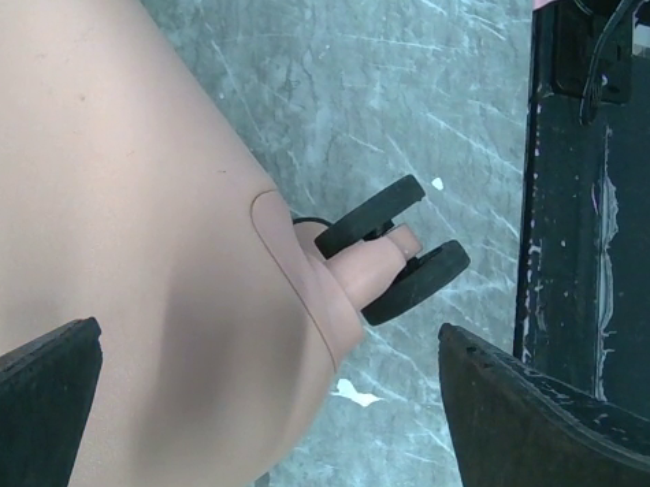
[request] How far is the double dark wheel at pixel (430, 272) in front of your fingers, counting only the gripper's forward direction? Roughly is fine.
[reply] 7 centimetres forward.
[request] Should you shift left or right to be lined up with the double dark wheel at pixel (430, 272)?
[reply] It's right for the double dark wheel at pixel (430, 272).
